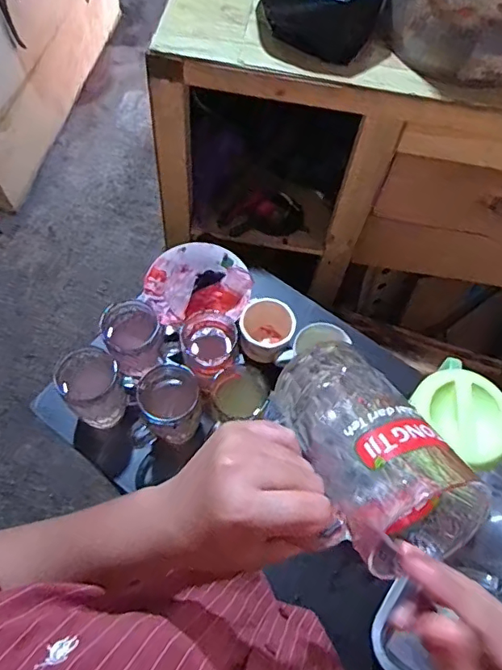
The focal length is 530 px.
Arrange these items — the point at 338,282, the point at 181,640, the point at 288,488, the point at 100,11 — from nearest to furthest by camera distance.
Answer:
the point at 288,488 < the point at 181,640 < the point at 338,282 < the point at 100,11

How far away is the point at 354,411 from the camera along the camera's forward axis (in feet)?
0.962

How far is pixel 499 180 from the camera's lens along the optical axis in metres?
0.790

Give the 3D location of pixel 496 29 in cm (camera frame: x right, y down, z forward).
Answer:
(27.4, -34.1, 59.4)

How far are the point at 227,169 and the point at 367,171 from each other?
0.814 ft

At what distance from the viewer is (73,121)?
82.96 inches

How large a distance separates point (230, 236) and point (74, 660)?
749mm

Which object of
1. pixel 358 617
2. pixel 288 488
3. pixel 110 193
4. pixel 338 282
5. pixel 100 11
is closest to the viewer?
pixel 288 488

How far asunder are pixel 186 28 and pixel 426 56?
30.6 cm

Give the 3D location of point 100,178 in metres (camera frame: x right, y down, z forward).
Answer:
(-0.562, -0.583, 1.988)

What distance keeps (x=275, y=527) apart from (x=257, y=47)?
0.606 meters

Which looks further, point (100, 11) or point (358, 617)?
point (100, 11)

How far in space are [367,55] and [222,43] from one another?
7.39 inches

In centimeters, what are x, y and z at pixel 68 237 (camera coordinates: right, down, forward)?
(-64.3, -34.2, 187.2)

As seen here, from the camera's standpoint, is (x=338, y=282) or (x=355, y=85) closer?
(x=355, y=85)

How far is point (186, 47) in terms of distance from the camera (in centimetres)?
66.2

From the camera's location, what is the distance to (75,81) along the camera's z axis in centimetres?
217.2

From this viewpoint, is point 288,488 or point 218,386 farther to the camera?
point 218,386

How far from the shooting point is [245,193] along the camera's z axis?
0.915m

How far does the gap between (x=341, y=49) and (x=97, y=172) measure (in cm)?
151.9

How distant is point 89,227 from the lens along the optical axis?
1.899 m

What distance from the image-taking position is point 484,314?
3.900 ft

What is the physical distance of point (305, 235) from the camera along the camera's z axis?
0.938 meters
